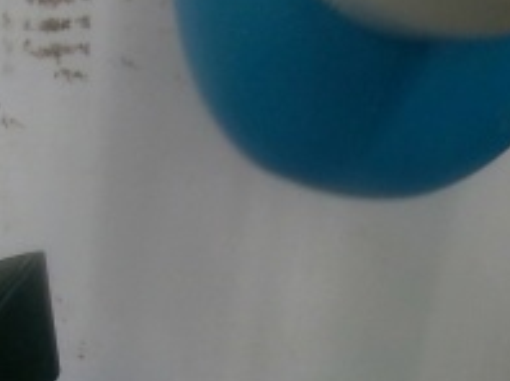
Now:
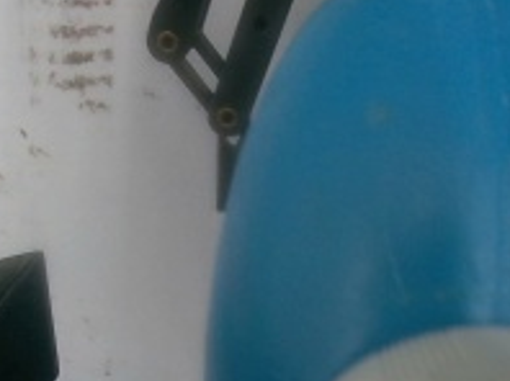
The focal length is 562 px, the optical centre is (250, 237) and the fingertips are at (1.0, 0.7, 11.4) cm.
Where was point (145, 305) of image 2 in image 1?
[122, 283]
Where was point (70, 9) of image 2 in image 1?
out of view
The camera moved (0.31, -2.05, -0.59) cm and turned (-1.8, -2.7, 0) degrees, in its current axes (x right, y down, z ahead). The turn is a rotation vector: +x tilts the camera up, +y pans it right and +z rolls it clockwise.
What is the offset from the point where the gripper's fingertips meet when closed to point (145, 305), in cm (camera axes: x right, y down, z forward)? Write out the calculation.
Match in image 1: (122, 283)
Lens distortion: small
Without the rotation = (122, 283) rotated by (1.8, 2.7, 0) degrees = (150, 265)
Disparity in y = 265 - 305 = -40 px
Pixels from centre = 265 - 237 = 28 px
Depth = (focal length × move down - pixels from centre × move ahead) / disparity = (562 × (-2.05) - 28 × (-0.59)) / (-40) = (-1152.1 - (-16.52)) / (-40) = -1135.58 / (-40) = 28.4 cm
Right of the camera = (x - centre x) × depth / focal length = (145 - 250) × 28.4 / 562 = -5.3 cm
Down from the camera = (y - centre y) × depth / focal length = (305 - 237) × 28.4 / 562 = 3.4 cm
From the fingertips = (right, down, depth) - fingertips = (-5.3, 3.4, 28.4) - (1.0, 0.7, 11.4) = (-6.3, 2.7, 17.0) cm
Between the fingers? no
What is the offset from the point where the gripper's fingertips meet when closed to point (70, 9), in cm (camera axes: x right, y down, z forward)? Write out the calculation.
Match in image 1: out of view, so can't triangulate
Depth by eye ≈ 24.9 cm
Right of the camera = (x - centre x) × depth / focal length = (70 - 250) × 24.9 / 562 = -8.0 cm
Down from the camera = (y - centre y) × depth / focal length = (9 - 237) × 24.9 / 562 = -10.1 cm
From the fingertips = (right, down, depth) - fingertips = (-8.0, -10.1, 24.9) - (1.0, 0.7, 11.4) = (-9.0, -10.8, 13.5) cm
Between the fingers? no
